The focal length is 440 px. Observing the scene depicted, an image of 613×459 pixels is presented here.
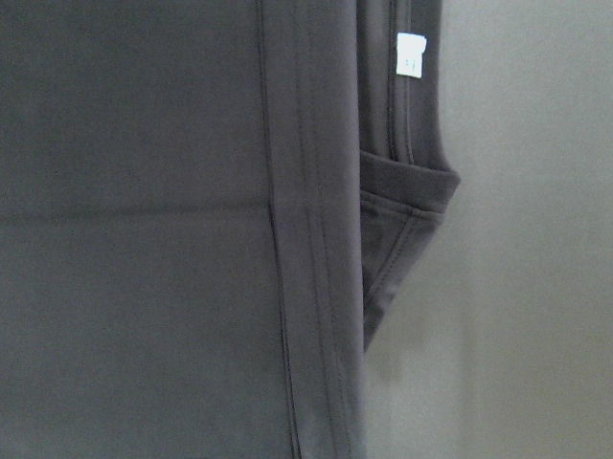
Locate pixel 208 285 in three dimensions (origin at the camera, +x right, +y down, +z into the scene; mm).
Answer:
(-44, 25, 195)

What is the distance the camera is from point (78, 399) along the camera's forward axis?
193 mm

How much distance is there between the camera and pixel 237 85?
197 millimetres

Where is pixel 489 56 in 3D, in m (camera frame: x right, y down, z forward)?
(0.084, -0.079, 0.204)

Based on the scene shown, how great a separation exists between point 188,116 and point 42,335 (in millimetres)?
115

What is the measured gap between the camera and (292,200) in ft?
0.640

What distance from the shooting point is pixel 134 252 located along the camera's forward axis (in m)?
0.194

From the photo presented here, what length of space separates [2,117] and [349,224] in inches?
6.31

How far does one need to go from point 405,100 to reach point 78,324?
175 millimetres

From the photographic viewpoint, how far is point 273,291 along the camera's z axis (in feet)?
0.643

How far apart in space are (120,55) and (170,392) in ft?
0.494

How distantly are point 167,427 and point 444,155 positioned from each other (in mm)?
173

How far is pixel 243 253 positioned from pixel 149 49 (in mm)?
100

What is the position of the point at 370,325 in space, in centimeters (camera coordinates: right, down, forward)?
(2.8, 4.4, 19.8)

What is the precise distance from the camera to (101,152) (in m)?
0.195

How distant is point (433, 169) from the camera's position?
0.199m

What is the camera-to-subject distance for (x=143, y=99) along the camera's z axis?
0.196m

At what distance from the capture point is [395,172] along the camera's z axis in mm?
197
